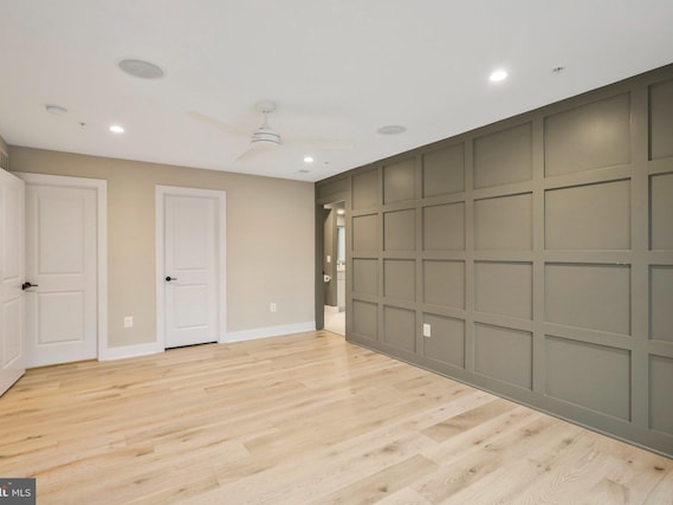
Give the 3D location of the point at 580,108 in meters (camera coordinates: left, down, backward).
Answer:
(-1.85, -1.10, -2.66)

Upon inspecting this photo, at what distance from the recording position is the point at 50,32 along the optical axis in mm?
1841

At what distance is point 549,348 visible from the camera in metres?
2.85

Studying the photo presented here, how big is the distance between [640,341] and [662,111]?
151 centimetres

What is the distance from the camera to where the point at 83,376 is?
3649 mm

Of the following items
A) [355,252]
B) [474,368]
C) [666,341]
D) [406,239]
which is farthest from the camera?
[355,252]

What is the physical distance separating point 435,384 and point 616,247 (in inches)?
76.6

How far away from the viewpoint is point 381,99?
2721 mm

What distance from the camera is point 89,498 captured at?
6.03ft

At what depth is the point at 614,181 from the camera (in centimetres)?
249

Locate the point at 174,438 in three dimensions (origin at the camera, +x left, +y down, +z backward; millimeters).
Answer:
(1156, 1322, -2458)

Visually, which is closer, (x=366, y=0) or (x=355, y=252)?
(x=366, y=0)

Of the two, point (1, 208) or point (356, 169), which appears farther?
point (356, 169)

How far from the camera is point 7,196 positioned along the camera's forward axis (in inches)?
129

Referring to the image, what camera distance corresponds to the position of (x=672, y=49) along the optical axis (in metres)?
2.06

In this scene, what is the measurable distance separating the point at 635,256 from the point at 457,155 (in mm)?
1760

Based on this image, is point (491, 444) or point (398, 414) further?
point (398, 414)

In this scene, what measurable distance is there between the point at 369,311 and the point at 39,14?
410 cm

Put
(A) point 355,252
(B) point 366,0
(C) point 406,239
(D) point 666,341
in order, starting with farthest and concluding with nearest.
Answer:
(A) point 355,252
(C) point 406,239
(D) point 666,341
(B) point 366,0

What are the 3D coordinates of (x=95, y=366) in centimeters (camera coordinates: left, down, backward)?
(280, 132, -399)

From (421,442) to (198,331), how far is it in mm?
3577

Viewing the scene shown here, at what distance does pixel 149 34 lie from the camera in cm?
187

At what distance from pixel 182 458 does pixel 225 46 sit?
254 centimetres
